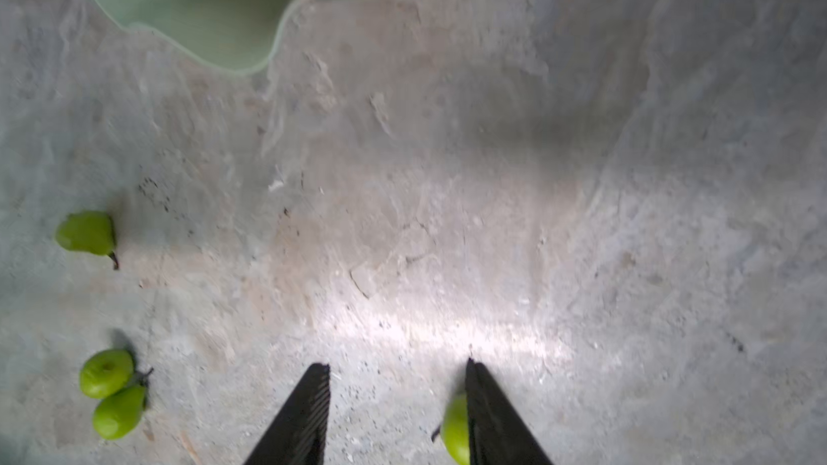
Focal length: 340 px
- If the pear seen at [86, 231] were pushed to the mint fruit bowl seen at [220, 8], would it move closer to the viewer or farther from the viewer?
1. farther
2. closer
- 2.
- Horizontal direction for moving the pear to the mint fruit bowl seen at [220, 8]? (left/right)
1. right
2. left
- 1.
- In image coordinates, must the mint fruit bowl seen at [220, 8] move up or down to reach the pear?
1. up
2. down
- 2.
